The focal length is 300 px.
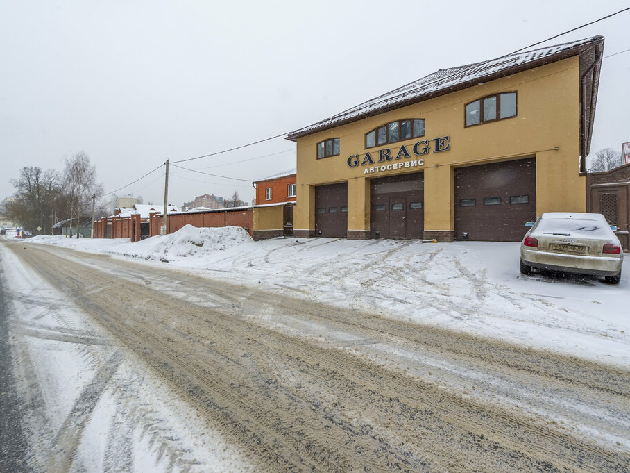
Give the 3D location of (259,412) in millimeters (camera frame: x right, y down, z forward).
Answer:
(-402, 1279, 2170)

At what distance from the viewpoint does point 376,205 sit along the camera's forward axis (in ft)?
51.4

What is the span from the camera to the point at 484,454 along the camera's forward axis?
173 centimetres

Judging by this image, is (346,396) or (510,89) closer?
(346,396)

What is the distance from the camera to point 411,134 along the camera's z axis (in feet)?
46.4

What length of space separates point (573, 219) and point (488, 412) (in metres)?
6.82

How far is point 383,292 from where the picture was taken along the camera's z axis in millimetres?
6094

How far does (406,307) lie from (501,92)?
11353mm

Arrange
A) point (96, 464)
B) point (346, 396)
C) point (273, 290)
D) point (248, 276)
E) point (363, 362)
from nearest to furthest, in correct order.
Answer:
point (96, 464) < point (346, 396) < point (363, 362) < point (273, 290) < point (248, 276)

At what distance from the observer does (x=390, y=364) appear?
293 cm

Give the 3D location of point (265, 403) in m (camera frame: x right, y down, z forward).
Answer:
(-0.38, 1.28, 2.28)

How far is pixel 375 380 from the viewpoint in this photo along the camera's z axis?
8.52 ft

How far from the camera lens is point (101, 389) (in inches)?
98.1

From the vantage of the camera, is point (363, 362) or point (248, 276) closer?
point (363, 362)

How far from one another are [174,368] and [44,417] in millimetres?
943

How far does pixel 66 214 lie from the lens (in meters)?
46.4

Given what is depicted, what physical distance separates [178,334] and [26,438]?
1.89 metres

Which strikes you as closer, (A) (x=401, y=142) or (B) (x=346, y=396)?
(B) (x=346, y=396)

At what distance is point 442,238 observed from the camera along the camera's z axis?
1295 centimetres

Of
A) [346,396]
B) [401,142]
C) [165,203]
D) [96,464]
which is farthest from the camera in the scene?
[165,203]

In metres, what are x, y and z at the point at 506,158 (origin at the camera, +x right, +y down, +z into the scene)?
(7.53, -3.05, 11.68)

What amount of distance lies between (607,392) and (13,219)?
315 ft

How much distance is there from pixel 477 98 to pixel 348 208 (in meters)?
7.50
